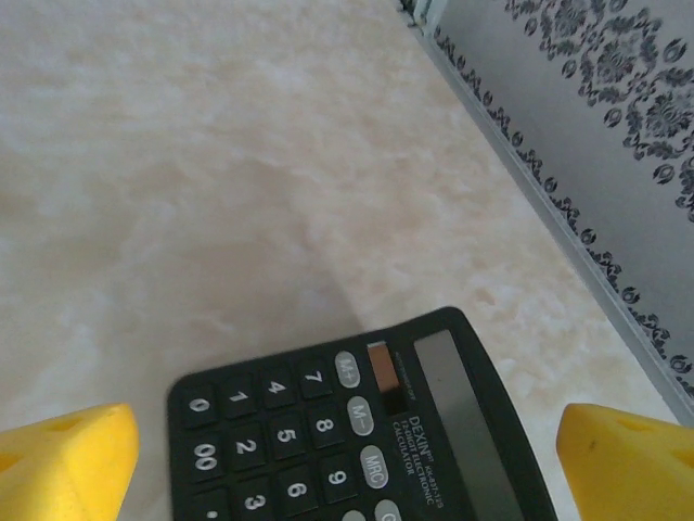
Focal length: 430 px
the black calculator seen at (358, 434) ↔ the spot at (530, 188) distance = 10.1 inches
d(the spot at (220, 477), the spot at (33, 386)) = 3.8 inches
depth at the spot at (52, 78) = 11.3 inches
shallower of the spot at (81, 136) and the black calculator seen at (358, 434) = the black calculator seen at (358, 434)
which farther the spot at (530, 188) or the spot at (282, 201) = the spot at (530, 188)
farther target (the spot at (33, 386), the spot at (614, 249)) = the spot at (614, 249)
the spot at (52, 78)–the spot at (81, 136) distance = 2.3 inches
